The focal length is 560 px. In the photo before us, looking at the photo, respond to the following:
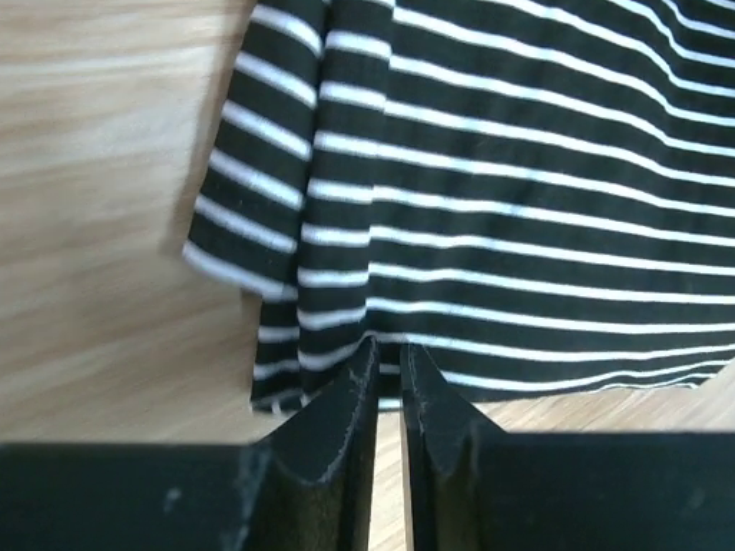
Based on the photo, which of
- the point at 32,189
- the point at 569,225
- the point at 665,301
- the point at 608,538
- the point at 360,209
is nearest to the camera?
the point at 608,538

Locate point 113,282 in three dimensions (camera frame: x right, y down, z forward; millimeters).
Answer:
(-50, 1, 115)

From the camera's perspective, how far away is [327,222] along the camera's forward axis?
0.405ft

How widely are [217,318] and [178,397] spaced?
0.064ft

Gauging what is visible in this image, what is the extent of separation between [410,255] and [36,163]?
0.269 feet

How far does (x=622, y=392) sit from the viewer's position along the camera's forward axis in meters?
0.249

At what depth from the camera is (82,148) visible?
4.17 inches

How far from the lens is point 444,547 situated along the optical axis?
5.2 cm

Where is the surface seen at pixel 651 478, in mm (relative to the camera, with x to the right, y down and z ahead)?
(17, 12, 32)

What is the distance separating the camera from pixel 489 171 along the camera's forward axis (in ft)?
0.496

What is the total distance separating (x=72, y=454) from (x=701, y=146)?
0.728ft

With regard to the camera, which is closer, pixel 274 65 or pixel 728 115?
pixel 274 65

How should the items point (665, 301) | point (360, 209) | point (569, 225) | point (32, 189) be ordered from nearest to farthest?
point (32, 189), point (360, 209), point (569, 225), point (665, 301)

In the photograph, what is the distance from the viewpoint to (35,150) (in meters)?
0.102

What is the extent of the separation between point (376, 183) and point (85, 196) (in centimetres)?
6.2

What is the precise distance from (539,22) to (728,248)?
0.400ft

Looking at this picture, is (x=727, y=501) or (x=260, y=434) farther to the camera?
(x=260, y=434)

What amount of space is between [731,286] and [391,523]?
0.156m

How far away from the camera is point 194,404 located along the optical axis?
13.1cm

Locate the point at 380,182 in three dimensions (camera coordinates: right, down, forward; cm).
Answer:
(0.3, -2.2, 13.6)

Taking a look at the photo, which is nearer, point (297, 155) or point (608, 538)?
point (608, 538)

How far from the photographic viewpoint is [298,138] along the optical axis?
11.9 centimetres

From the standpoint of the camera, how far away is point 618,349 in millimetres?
187
